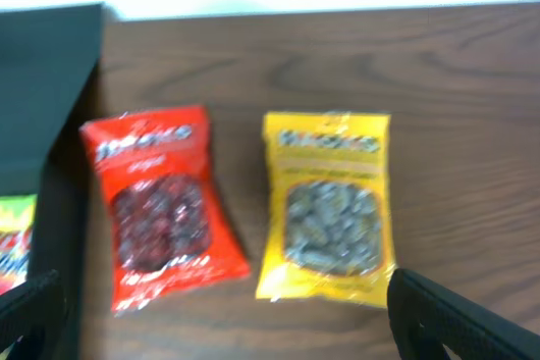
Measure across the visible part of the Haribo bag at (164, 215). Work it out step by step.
True size ≈ 16.6 cm
Opposite edges: (140, 112), (181, 289)
Apparent size = √((181 − 140)² + (289 − 112)²) = 182 px
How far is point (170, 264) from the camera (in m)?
0.262
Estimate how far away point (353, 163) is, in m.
0.287
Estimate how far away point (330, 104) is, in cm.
34.0
